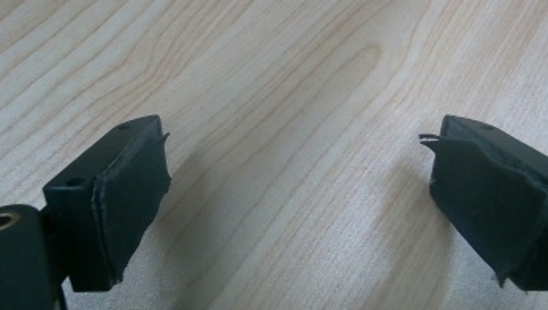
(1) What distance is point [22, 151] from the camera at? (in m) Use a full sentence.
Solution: In this image, the depth of point [22, 151] is roughly 0.106 meters.
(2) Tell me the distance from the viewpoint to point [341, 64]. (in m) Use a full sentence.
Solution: Point [341, 64] lies at roughly 0.120 meters from the camera.
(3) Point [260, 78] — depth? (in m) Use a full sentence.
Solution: Point [260, 78] appears at a camera distance of 0.117 meters.
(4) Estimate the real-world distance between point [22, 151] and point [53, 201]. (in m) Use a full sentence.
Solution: The actual distance between point [22, 151] and point [53, 201] is close to 0.059 meters.
